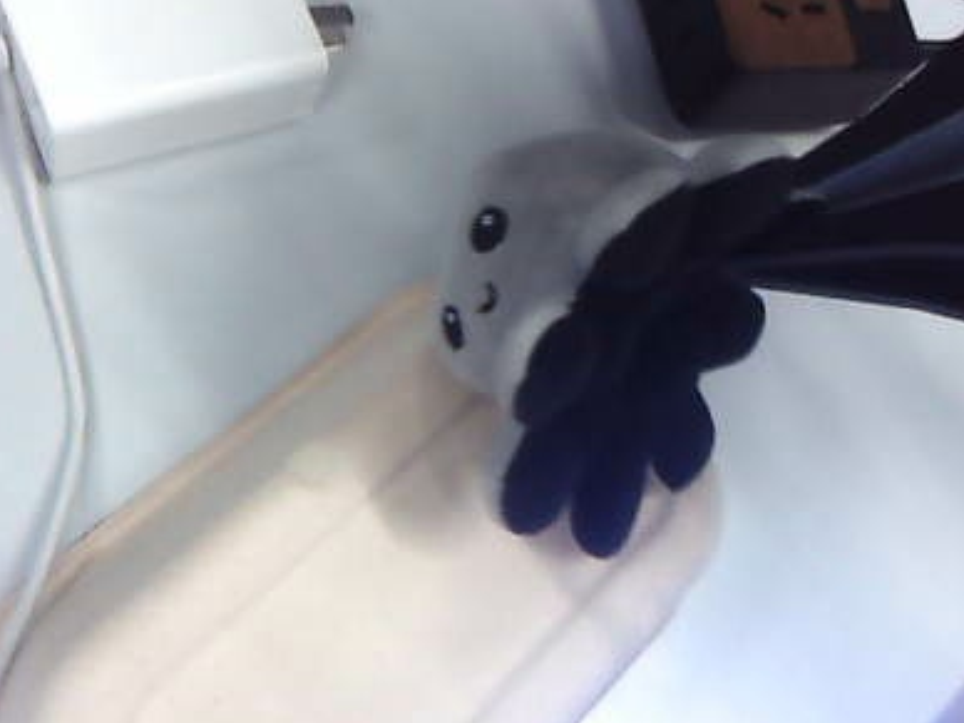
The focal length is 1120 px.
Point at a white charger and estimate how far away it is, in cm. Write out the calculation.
Pixel: (162, 43)
Edges: (13, 74), (309, 5)
Span in the image = sqrt((309 - 13)**2 + (74 - 5)**2) = 304 px
Physical span ~ 6.9 cm
Depth = focal length * physical span / span in the image = 1120 * 6.9 / 304 = 25.4 cm
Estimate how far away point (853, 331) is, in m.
0.348
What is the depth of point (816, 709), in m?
0.310
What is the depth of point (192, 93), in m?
0.262
